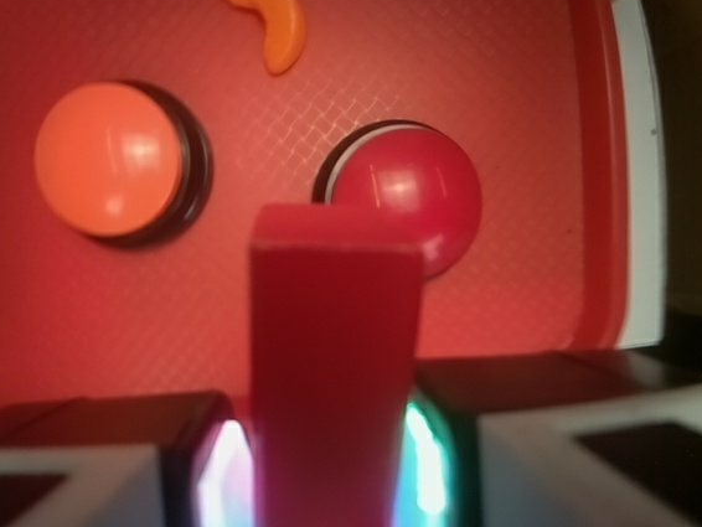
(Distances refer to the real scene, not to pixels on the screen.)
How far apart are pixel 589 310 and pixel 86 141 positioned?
10.82 inches

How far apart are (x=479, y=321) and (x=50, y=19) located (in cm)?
28.7

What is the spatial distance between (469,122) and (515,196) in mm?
47

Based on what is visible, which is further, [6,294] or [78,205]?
[6,294]

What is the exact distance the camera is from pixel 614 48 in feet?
0.701

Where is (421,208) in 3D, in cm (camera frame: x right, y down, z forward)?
(3.2, -2.5, 19.2)

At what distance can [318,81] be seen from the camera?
0.695 feet

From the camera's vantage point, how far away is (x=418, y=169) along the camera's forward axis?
0.190 m

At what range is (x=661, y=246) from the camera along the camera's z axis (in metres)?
0.246

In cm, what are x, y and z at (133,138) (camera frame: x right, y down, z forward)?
(-9.7, -5.6, 17.4)

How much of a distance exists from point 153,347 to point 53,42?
0.173 metres

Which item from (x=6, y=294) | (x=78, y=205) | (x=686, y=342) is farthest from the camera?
(x=686, y=342)

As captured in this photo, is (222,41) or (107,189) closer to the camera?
(107,189)

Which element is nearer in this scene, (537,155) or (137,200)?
(137,200)

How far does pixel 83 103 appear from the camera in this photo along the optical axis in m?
0.171

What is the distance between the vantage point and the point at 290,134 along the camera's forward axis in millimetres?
213

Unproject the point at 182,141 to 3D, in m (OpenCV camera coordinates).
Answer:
(-0.077, -0.057, 0.184)

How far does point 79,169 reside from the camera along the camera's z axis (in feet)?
0.566

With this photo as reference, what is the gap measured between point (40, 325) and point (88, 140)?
0.366 ft

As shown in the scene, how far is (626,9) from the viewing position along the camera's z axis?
9.03 inches

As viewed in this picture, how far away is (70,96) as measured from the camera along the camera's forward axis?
0.563 feet

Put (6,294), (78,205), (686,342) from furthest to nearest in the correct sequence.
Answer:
(686,342) > (6,294) > (78,205)

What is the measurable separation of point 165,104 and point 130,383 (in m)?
0.150
